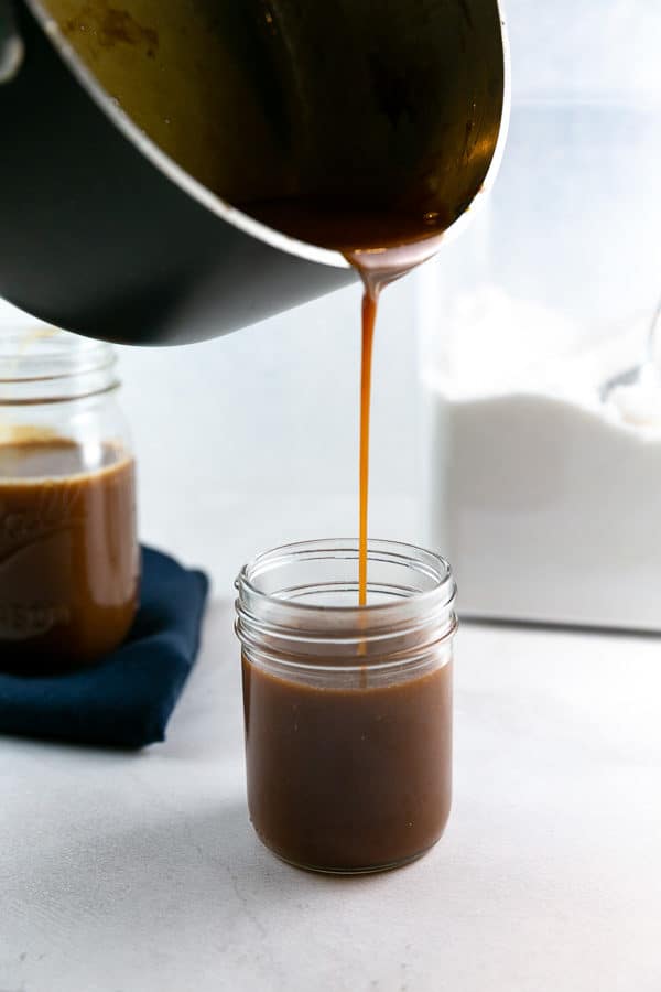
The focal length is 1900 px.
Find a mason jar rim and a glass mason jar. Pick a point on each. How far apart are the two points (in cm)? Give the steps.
Mason jar rim: pixel (349, 621), depth ≈ 61.1 cm
Glass mason jar: pixel (348, 702), depth ≈ 61.1 cm
Gap in the image plane ≈ 2.6 cm
Depth gap = 61.1 − 61.1 = 0.0 cm
Total distance = √(gap in the image plane² + depth gap²) = √(2.6² + 0.0²) = 2.6 cm
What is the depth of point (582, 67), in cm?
75.6
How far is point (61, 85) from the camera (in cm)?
51.4
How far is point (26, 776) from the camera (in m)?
0.699
